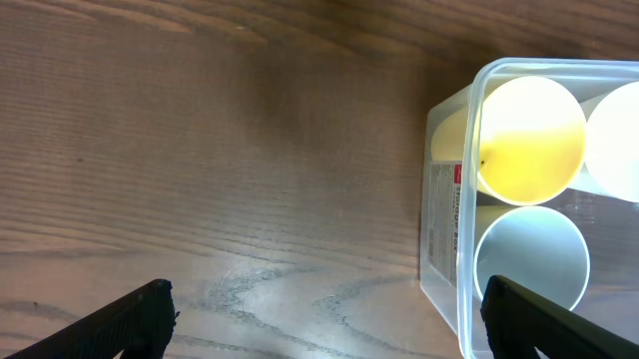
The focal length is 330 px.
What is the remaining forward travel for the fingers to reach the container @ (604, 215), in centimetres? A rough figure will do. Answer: 18
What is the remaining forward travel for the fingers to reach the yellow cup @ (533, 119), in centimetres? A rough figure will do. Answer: 15
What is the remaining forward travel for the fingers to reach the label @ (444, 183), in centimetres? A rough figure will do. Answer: 14
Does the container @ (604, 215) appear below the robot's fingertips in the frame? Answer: no
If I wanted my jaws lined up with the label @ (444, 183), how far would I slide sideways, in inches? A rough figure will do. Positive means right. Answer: +4
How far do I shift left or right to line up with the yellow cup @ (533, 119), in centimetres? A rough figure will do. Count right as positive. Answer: +15
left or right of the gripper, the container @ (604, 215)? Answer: right
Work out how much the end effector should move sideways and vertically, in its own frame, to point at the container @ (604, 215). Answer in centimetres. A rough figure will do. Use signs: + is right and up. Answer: +26, -9
